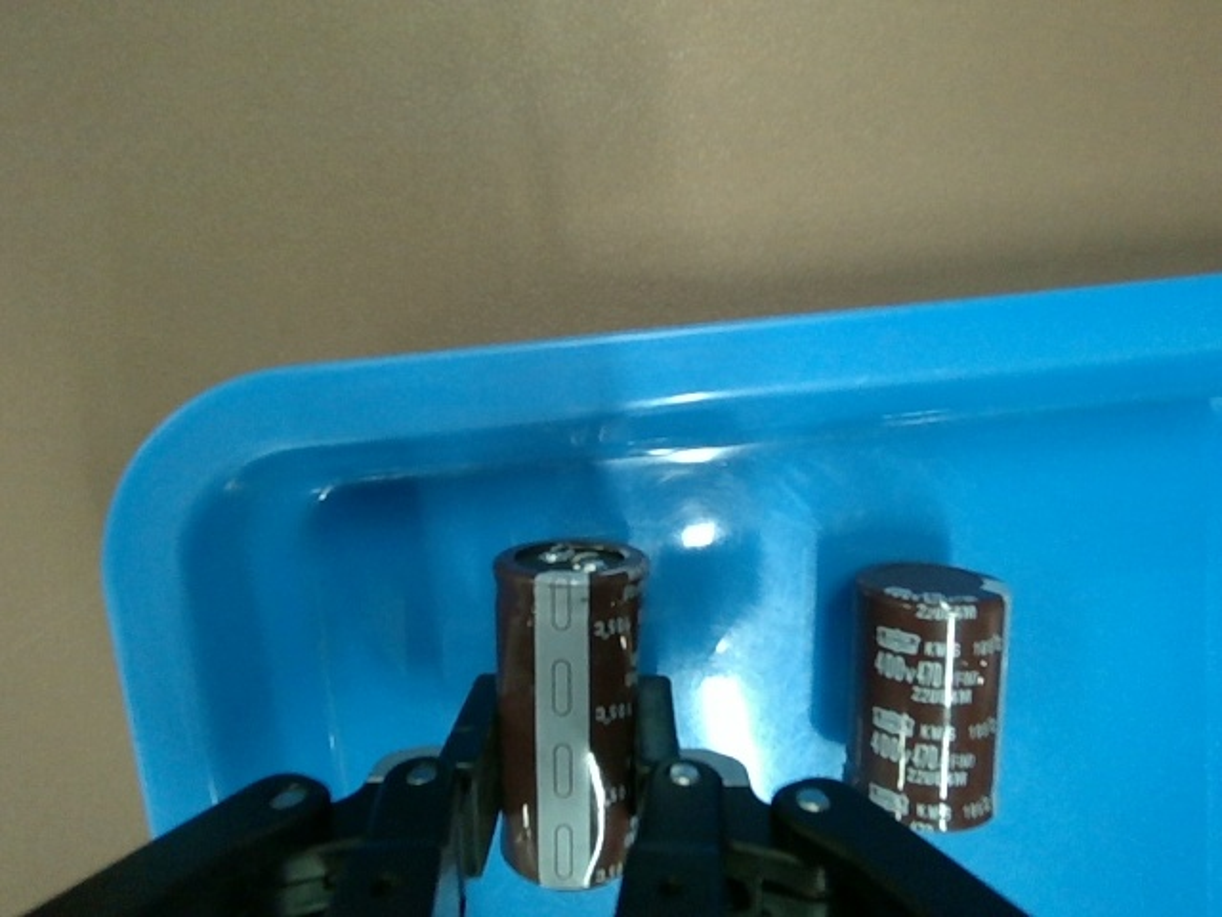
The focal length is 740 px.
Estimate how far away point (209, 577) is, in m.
0.130
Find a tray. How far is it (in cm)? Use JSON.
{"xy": [308, 530], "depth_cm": 15.2}
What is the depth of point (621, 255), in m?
0.153
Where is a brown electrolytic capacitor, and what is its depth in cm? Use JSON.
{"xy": [566, 593], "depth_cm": 13.0}
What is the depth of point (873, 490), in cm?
16.0
